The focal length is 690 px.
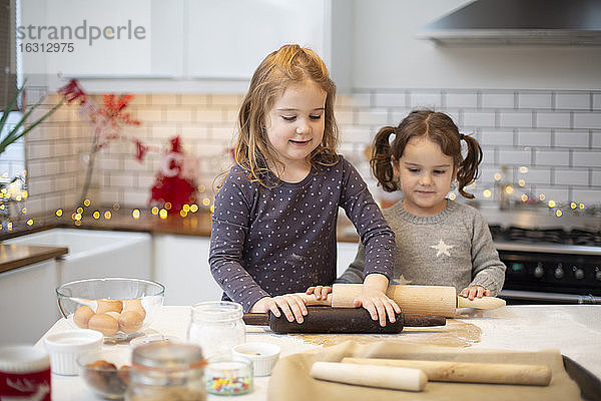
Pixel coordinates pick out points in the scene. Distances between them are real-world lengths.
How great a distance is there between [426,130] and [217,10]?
4.90 ft

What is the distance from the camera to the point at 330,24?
9.50 feet

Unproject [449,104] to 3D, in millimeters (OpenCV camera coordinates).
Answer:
(683, -439, 3162)

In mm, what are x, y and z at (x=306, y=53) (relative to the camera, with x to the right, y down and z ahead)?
(14, -363, 1705)

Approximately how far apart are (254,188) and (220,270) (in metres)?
0.24

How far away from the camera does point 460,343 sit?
4.29ft

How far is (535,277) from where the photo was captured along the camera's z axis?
2600 millimetres

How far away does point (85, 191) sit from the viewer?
11.3ft

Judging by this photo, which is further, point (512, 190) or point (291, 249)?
point (512, 190)

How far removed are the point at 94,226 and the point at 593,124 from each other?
7.38 ft

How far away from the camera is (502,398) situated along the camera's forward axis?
1.04 meters

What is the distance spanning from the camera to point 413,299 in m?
1.46

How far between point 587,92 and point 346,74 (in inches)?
42.1

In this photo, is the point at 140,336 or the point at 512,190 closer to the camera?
the point at 140,336

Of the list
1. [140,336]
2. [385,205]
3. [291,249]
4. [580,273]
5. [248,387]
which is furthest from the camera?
[385,205]

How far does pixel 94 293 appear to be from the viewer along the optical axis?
1.41 metres

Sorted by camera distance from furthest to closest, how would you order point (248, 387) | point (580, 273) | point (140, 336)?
1. point (580, 273)
2. point (140, 336)
3. point (248, 387)

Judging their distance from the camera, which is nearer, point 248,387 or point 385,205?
point 248,387

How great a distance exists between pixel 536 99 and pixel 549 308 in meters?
1.75

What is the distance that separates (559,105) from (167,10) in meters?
1.79

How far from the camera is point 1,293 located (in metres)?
2.27

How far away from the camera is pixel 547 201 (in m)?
3.12

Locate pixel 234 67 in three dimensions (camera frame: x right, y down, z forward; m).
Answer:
(-0.29, -0.58, 3.01)
